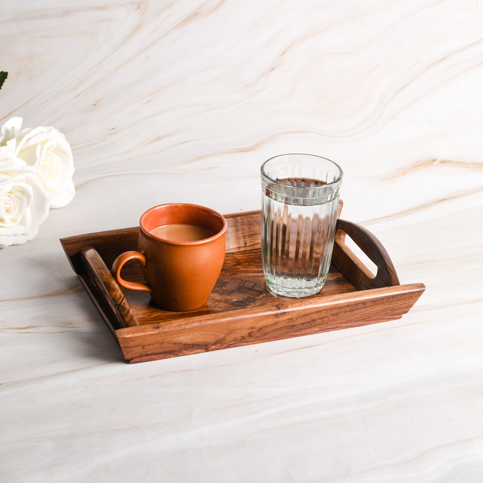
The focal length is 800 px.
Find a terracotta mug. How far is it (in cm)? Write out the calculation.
Location: (177, 259)
Endpoints: (153, 299), (206, 208)
Size in pixels = sqrt((206 - 153)^2 + (299 - 208)^2) = 105 px
True size: about 8.8 cm
Depth = focal length * true size / size in pixels = 800 * 8.8 / 105 = 67.0 cm
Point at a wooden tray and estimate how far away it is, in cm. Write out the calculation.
Location: (237, 296)
Endpoints: (89, 296), (423, 290)
Size in pixels = sqrt((423 - 89)^2 + (296 - 290)^2) = 334 px
True size: about 28.4 cm
Depth = focal length * true size / size in pixels = 800 * 28.4 / 334 = 68.0 cm
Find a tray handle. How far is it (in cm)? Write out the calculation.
Location: (107, 287)
Endpoints: (83, 248), (133, 326)
Size in pixels = sqrt((133 - 83)^2 + (326 - 248)^2) = 93 px
True size: about 7.6 cm
Depth = focal length * true size / size in pixels = 800 * 7.6 / 93 = 65.4 cm
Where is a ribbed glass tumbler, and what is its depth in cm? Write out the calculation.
Location: (299, 221)
Endpoints: (293, 296), (303, 154)
Size in pixels = sqrt((303 - 293)^2 + (296 - 154)^2) = 142 px
True size: about 12.5 cm
Depth = focal length * true size / size in pixels = 800 * 12.5 / 142 = 70.4 cm
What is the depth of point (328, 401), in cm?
61.9
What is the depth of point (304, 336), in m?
0.679
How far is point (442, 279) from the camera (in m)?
0.781
